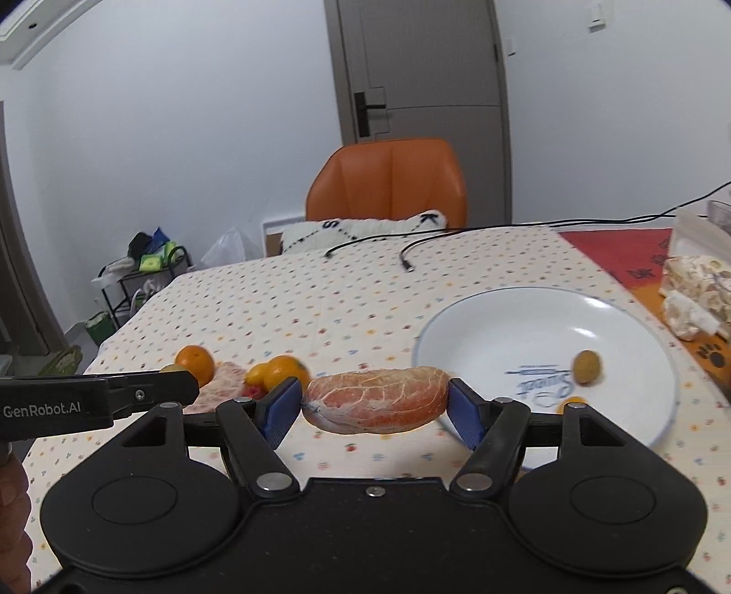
Input: Find the depth of pixel (511, 64).
Output: approximately 1307 mm
Input: Could you estimate how far pixel (422, 22) is from the camera?
Output: approximately 1277 mm
Input: Estimate the camera's range to pixel (206, 287).
Output: approximately 508 mm
Input: Work out how far pixel (273, 229) is from the camera's viewpoint.
Output: approximately 1751 mm
